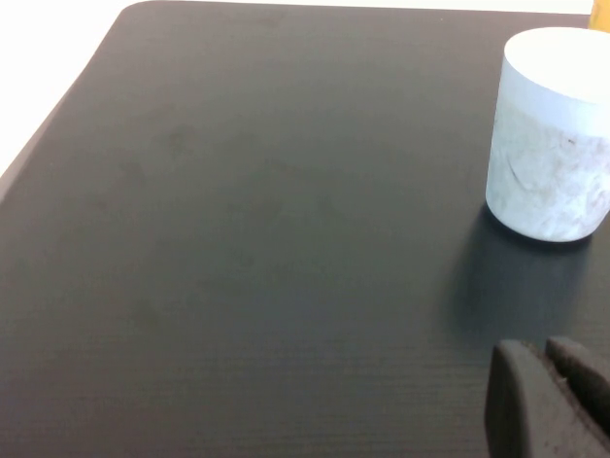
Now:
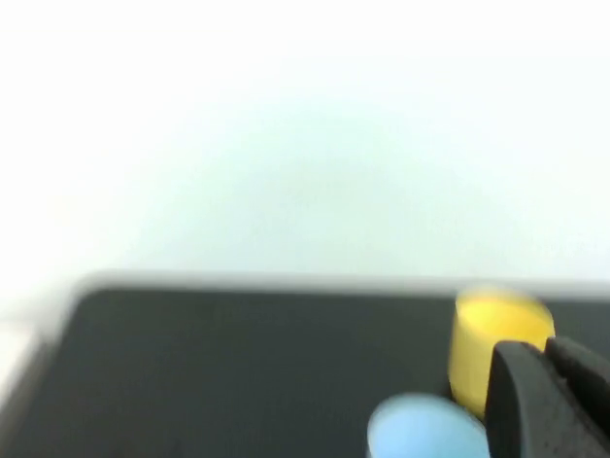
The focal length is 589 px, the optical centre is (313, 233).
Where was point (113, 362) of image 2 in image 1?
[175, 69]
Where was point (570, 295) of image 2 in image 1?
out of view
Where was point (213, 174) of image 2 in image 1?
out of view
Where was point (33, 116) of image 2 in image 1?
out of view
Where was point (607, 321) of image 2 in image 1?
out of view
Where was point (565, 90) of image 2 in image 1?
out of view
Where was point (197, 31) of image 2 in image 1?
out of view
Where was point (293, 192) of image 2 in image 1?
out of view
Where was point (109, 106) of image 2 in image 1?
out of view
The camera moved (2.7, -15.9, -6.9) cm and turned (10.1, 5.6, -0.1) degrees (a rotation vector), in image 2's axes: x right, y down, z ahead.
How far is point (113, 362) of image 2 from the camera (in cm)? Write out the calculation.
Same point in image 1: (175, 69)
Lens distortion: small
With the camera's turn undone = (175, 69) rotated by (-10.1, -5.6, 0.1) degrees = (118, 174)
Parallax in y = 174 - 362 = -188 px
Pixels from centre = 174 - 233 = -59 px
Depth = (focal length * move down - pixels from centre * move ahead) / parallax = (589 * (-15.9) - (-59) * (-6.9)) / (-188) = (-9365.1 - 407.1) / (-188) = -9772.2 / (-188) = 52.0 cm
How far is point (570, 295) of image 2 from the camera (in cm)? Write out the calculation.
Same point in image 1: out of view, so can't triangulate
Estimated depth: about 70.1 cm
